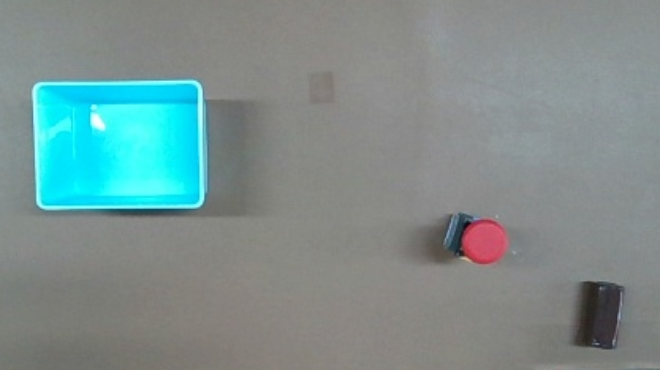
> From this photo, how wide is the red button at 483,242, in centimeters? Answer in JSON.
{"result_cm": 4.0}
